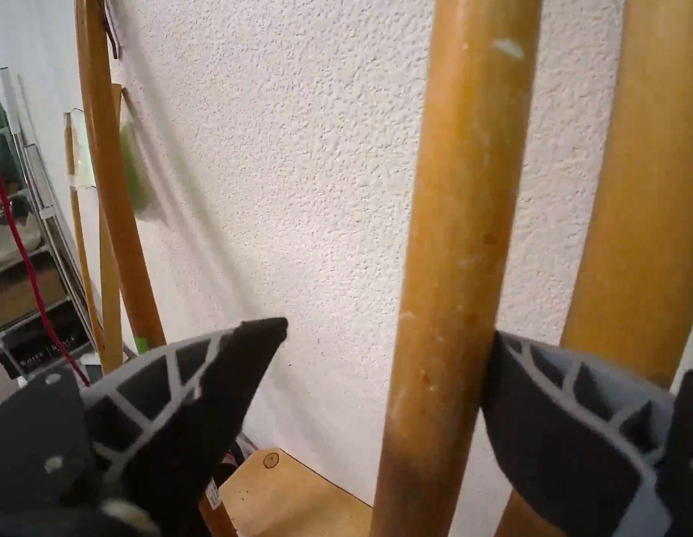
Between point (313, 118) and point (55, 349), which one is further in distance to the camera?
point (55, 349)

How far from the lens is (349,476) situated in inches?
20.59

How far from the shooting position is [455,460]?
104mm

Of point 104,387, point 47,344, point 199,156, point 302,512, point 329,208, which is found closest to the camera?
point 104,387

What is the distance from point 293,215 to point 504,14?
25.7 centimetres

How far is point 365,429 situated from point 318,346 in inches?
4.58

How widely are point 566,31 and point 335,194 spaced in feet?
0.587

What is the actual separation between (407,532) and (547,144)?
0.567 ft

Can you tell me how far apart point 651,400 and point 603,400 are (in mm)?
11

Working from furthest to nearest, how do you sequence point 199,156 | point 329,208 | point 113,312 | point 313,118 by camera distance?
point 113,312 → point 199,156 → point 329,208 → point 313,118

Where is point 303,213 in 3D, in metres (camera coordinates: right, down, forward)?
(-0.036, -0.045, 0.305)

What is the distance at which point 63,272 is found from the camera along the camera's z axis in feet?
3.188

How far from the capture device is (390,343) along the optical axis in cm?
32.0

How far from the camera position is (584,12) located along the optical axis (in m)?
0.129

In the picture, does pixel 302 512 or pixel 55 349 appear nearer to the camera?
pixel 302 512

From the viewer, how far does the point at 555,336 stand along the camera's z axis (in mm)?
219

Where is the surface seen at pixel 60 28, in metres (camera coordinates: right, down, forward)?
(-0.427, -0.338, 0.449)

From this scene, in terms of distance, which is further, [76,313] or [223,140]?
[76,313]

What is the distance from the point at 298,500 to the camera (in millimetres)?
566

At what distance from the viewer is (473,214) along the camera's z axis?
8.5cm

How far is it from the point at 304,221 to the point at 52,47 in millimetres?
570

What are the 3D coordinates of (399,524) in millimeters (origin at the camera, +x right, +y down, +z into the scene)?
(15, 79, 111)

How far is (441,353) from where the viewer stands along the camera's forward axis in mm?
93
